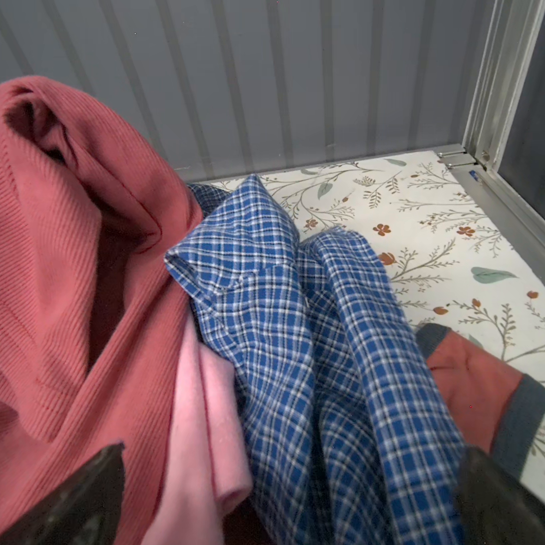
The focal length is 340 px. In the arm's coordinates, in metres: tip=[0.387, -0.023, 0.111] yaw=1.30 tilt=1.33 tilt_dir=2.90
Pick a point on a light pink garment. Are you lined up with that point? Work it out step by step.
Light pink garment: pixel (207, 484)
Going straight down, the gripper lands at: (296, 493)
Offset right in the image ≈ -0.029 m
Offset up in the image ≈ 0.002 m
Image right, in the arm's axes = (cos(yaw), sin(yaw)) = (cos(1.30), sin(1.30)) = (0.267, 0.964)
Image up, in the arm's axes = (-sin(yaw), cos(yaw)) = (-0.964, 0.267)
Move = offset right × image right + offset up × image up = -0.029 × (0.267, 0.964) + 0.002 × (-0.964, 0.267) = (-0.010, -0.027) m
New position = tip + move = (0.387, -0.023) + (-0.010, -0.027) = (0.377, -0.050) m
Distance to move = √((-0.010)² + (-0.027)²) = 0.029 m
Lined up (within 0.02 m)? 0.029 ≥ 0.02, so no
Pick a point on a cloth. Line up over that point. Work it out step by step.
Cloth: pixel (14, 220)
Going straight down, the gripper lands at: (296, 493)
Offset right in the image ≈ -0.116 m
Offset up in the image ≈ 0.085 m
Image right, in the arm's axes = (cos(yaw), sin(yaw)) = (cos(1.30), sin(1.30)) = (0.267, 0.964)
Image up, in the arm's axes = (-sin(yaw), cos(yaw)) = (-0.964, 0.267)
Move = offset right × image right + offset up × image up = -0.116 × (0.267, 0.964) + 0.085 × (-0.964, 0.267) = (-0.113, -0.089) m
New position = tip + move = (0.387, -0.023) + (-0.113, -0.089) = (0.274, -0.112) m
Distance to move = √((-0.113)² + (-0.089)²) = 0.144 m
Lined up already (within 0.02 m)? 0.144 ≥ 0.02, so no
